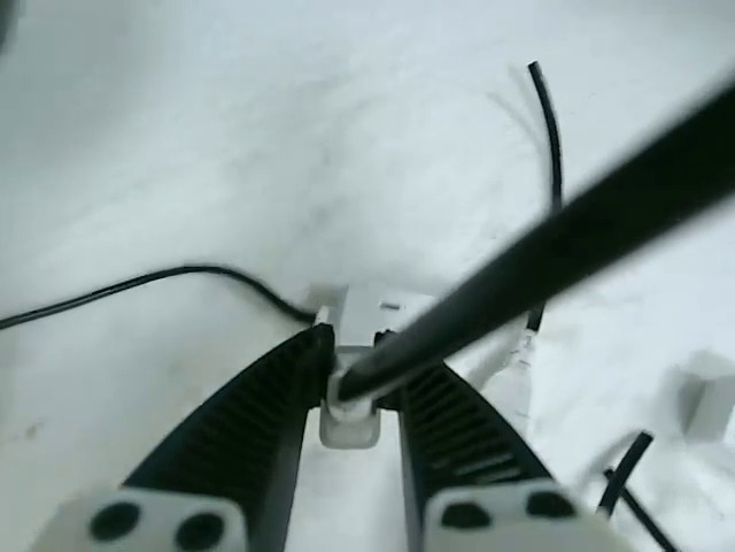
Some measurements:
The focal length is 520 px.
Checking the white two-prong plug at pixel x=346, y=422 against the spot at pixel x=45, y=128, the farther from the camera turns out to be the spot at pixel x=45, y=128.
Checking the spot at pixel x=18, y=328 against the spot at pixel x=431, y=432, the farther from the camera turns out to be the spot at pixel x=18, y=328.
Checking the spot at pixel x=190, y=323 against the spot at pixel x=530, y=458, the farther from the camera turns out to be the spot at pixel x=190, y=323.
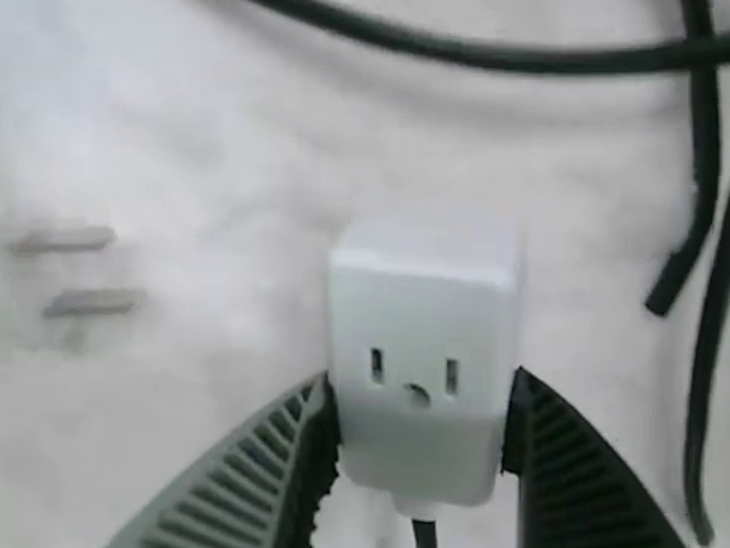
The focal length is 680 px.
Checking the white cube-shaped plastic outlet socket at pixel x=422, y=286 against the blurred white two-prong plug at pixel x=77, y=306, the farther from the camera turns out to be the blurred white two-prong plug.
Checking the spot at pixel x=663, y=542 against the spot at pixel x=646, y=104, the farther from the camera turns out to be the spot at pixel x=646, y=104.
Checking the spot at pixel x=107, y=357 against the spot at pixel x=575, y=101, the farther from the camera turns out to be the spot at pixel x=107, y=357.
